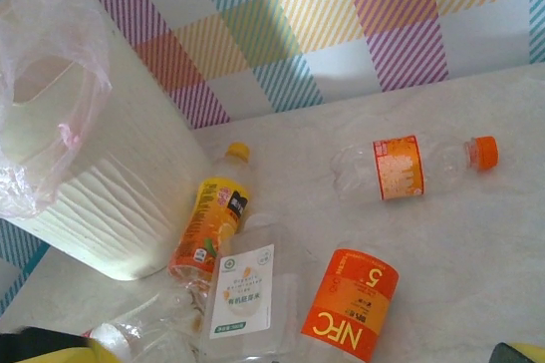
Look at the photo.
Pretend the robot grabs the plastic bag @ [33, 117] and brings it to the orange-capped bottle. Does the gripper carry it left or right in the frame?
right

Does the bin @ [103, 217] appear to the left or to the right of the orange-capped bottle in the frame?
left

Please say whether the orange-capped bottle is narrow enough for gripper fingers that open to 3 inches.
yes

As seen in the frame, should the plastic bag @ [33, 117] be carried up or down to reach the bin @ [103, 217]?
down

